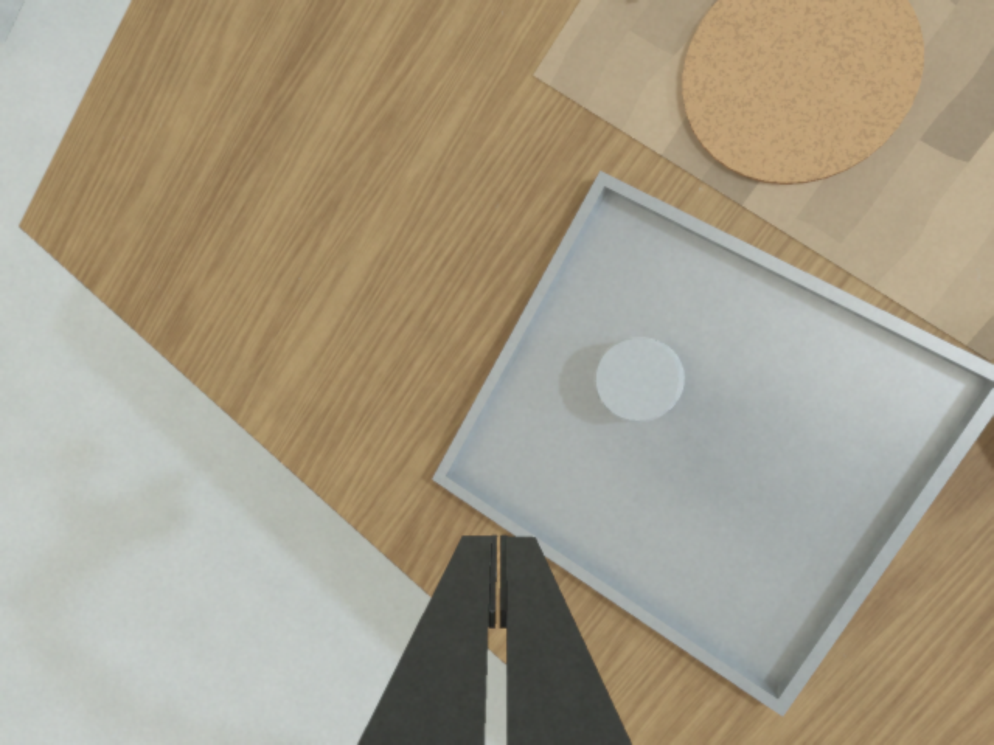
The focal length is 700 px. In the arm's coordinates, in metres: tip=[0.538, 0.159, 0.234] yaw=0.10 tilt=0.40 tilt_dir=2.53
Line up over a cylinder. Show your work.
Cylinder: pixel (639, 379)
Going straight down, the gripper lands at: (618, 445)
Error right in the image ~ 0.013 m
Error up in the image ~ 0.035 m
Image right, in the arm's axes = (cos(yaw), sin(yaw)) = (cos(0.10), sin(0.10)) = (0.995, 0.100)
Image up, in the arm's axes = (-sin(yaw), cos(yaw)) = (-0.100, 0.995)
Move = error right * image right + error up * image up = 0.013 * (0.995, 0.100) + 0.035 * (-0.100, 0.995) = (0.009, 0.036) m
New position = tip + move = (0.538, 0.159) + (0.009, 0.036) = (0.547, 0.195) m
Length of the move = sqrt(0.009**2 + 0.036**2) = 0.037 m
Lined up before the move (within 0.02 m)? 0.037 >= 0.02, so no
